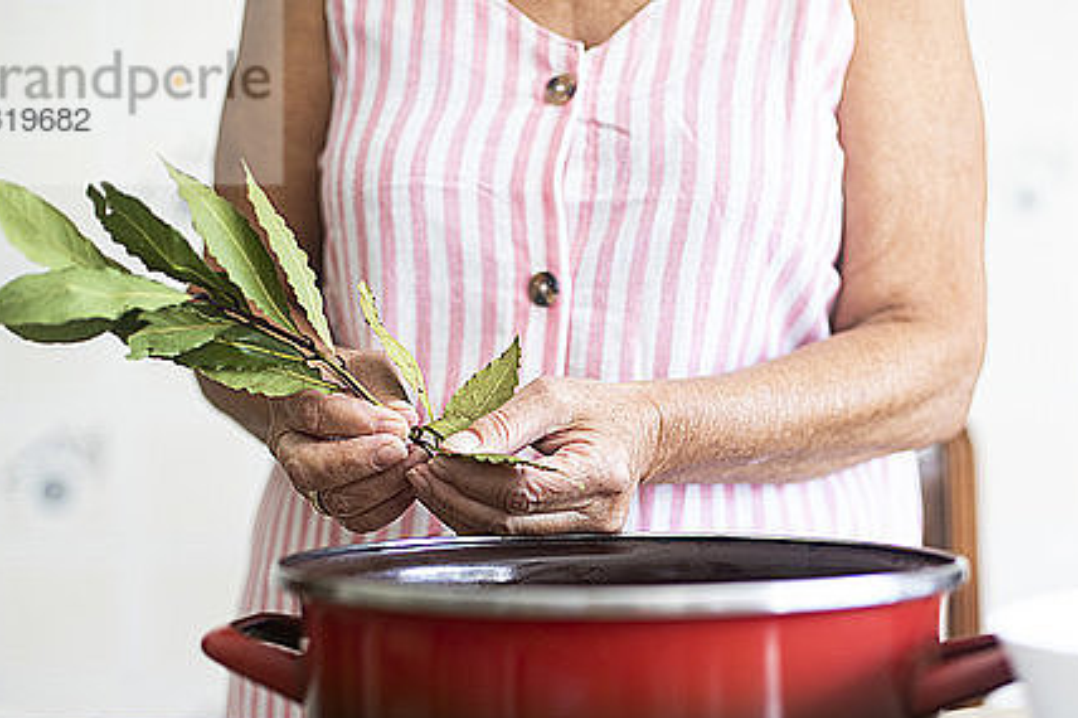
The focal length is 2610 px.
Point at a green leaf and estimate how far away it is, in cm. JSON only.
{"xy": [74, 298], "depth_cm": 113.4}
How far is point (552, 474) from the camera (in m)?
1.458
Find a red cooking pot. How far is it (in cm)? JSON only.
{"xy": [620, 704], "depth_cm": 105.7}
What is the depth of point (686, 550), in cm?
128.5
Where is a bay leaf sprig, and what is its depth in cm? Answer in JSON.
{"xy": [210, 301], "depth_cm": 124.4}
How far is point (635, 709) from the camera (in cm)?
105.8
